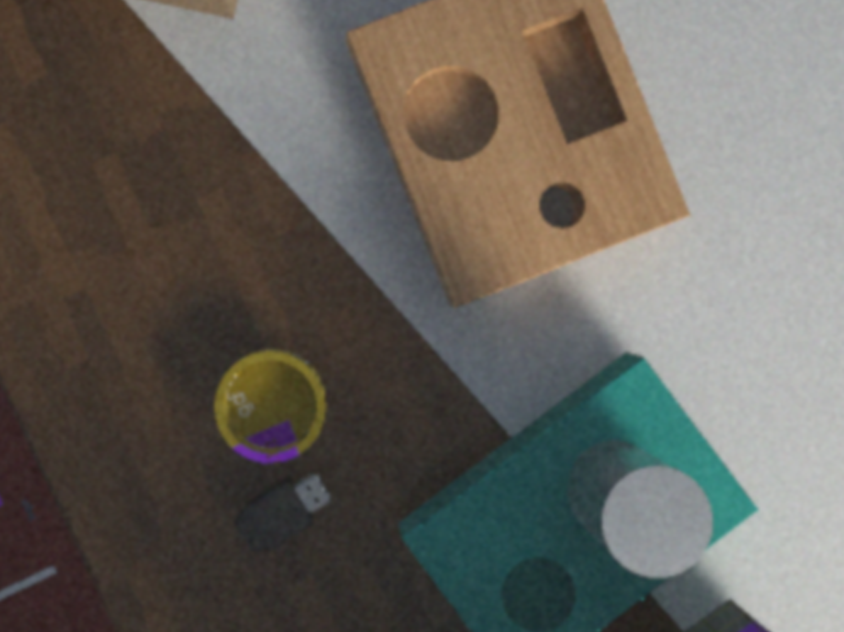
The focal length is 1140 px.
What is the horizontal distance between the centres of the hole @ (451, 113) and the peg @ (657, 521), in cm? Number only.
11.8
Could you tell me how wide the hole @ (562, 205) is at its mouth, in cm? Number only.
1.4
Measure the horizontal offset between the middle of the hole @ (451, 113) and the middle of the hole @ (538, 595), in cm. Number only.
14.1
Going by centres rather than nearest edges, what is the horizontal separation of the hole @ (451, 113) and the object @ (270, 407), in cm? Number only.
10.2
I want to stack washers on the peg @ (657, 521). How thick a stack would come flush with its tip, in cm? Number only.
4.4
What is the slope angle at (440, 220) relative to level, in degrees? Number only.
1
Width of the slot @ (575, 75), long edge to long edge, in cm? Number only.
1.9
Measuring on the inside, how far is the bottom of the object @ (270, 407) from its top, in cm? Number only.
1.1
